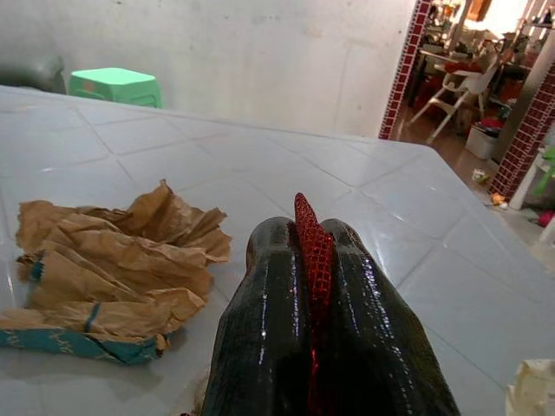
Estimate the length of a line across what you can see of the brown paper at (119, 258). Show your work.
True size: about 12.2 cm
Edge pixels: (22, 248), (206, 268)
Size in the image = sqrt((206 - 22)^2 + (268 - 248)^2) = 185 px
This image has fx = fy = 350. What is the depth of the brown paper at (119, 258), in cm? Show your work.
Depth = focal length * true size / size in the image = 350 * 12.2 / 185 = 23.1 cm
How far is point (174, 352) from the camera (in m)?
0.20
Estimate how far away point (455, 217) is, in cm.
40.9
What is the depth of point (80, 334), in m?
0.19
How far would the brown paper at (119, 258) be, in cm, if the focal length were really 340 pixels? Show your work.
Depth = focal length * true size / size in the image = 340 * 12.2 / 185 = 22.4 cm
